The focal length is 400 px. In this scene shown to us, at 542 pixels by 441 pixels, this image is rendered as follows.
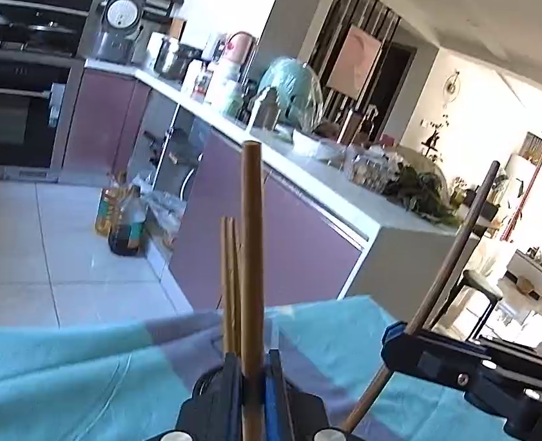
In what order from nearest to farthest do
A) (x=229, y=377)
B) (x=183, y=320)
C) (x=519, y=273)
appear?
(x=229, y=377) < (x=183, y=320) < (x=519, y=273)

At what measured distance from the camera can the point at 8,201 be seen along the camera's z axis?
185.3cm

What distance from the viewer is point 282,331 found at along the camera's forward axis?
484 mm

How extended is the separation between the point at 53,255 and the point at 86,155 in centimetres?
88.0

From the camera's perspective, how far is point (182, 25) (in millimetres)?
2516

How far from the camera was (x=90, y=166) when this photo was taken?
233.5cm

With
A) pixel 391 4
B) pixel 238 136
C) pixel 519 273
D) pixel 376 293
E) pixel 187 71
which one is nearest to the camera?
pixel 376 293

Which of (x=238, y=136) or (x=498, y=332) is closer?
(x=238, y=136)

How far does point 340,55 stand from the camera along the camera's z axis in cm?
359.7

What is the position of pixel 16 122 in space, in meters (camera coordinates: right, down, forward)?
(-1.457, -0.610, 1.915)

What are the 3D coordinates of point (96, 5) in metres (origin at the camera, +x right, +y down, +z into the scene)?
(-1.149, -1.504, 2.233)

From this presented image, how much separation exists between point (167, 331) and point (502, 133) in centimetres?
676.7

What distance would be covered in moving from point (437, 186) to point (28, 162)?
86.20 inches

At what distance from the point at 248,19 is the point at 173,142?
0.789 metres

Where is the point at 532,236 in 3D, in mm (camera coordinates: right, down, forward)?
(4071, 140, 5198)

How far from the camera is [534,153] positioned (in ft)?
17.837

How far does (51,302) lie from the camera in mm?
1361

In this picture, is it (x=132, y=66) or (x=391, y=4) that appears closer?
(x=132, y=66)

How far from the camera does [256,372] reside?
11.1 cm

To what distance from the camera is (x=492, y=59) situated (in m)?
4.012

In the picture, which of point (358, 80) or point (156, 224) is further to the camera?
point (358, 80)

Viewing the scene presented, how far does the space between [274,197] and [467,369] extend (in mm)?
1018

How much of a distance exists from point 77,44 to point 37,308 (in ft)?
5.502
